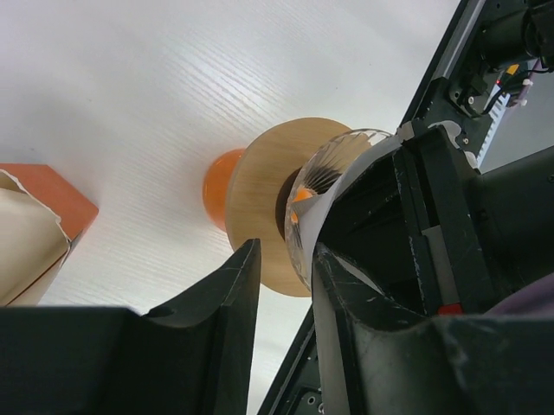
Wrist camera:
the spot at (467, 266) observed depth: 11 centimeters
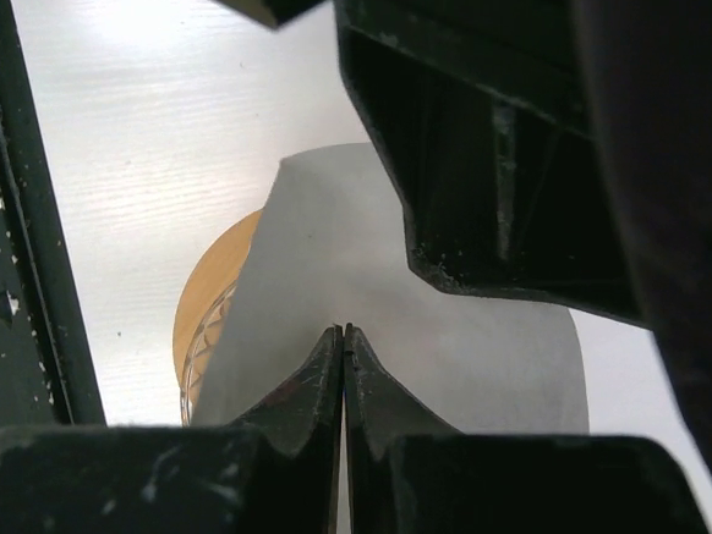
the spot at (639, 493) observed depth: 3 centimeters
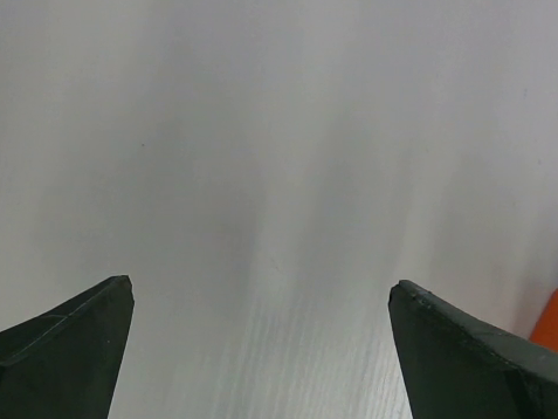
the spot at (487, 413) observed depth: 8 centimeters
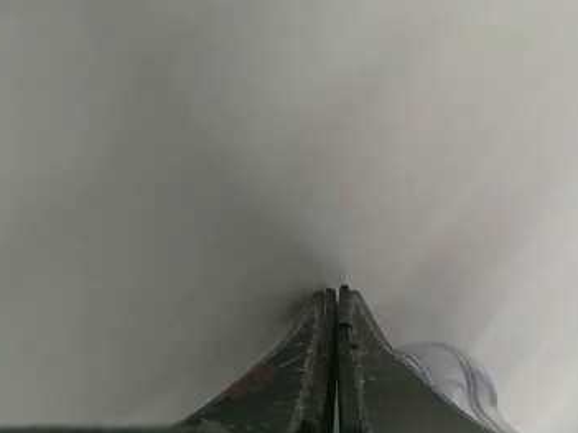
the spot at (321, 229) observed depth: 13 centimeters
